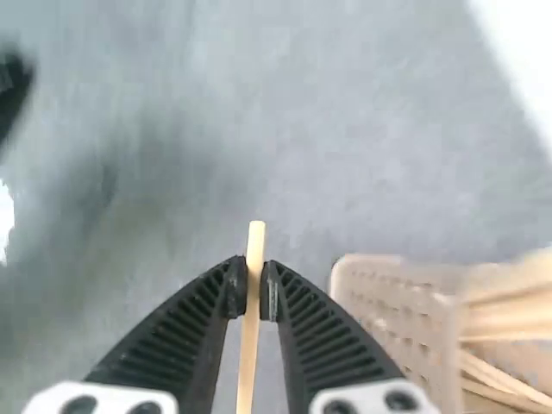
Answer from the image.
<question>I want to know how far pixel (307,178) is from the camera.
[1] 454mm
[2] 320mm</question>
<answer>2</answer>
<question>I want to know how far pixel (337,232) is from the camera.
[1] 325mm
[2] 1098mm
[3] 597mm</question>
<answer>1</answer>
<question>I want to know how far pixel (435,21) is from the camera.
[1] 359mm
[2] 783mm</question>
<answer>1</answer>
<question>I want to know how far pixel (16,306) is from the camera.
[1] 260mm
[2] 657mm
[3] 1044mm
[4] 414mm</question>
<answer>1</answer>
